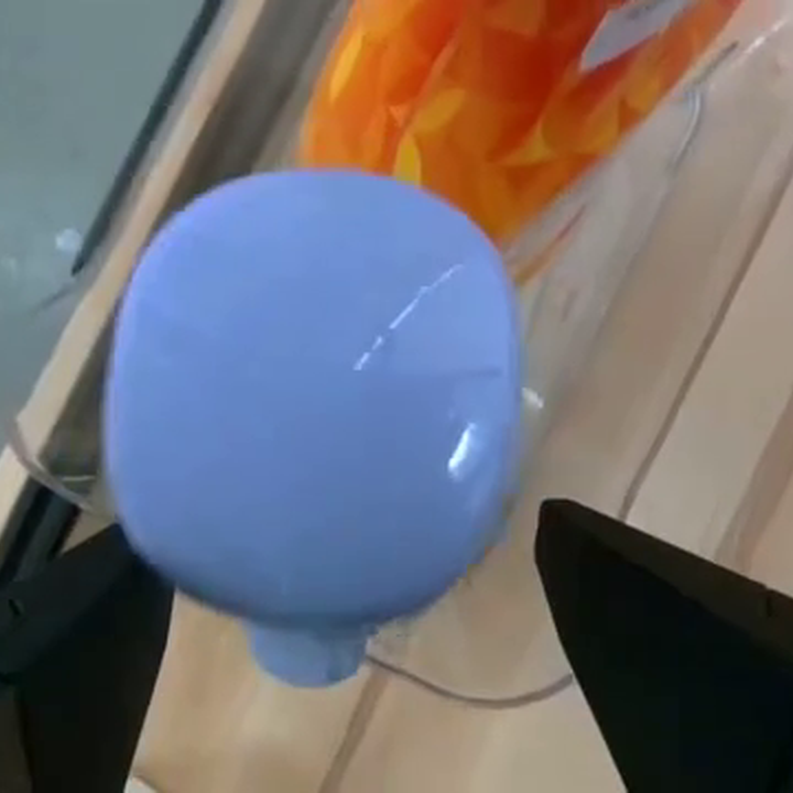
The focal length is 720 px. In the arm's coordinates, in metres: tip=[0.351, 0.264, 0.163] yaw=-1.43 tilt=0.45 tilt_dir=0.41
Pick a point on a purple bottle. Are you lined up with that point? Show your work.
Purple bottle: at (318, 421)
Spot straight below the gripper: (362, 527)
Gap right in the picture ≈ -0.003 m
Gap up in the picture ≈ 0.014 m
Picture right, in the arm's axes = (cos(yaw), sin(yaw)) = (cos(-1.43), sin(-1.43)) = (0.140, -0.990)
Picture up, in the arm's axes = (-sin(yaw), cos(yaw)) = (0.990, 0.140)
Move = gap right × picture right + gap up × picture up = -0.003 × (0.140, -0.990) + 0.014 × (0.990, 0.140) = (0.013, 0.005) m
Target = tip + move = (0.351, 0.264) + (0.013, 0.005) = (0.364, 0.269) m
Distance to move = √(0.013² + 0.005²) = 0.014 m
Lined up (within 0.02 m)? 0.014 < 0.02, so yes
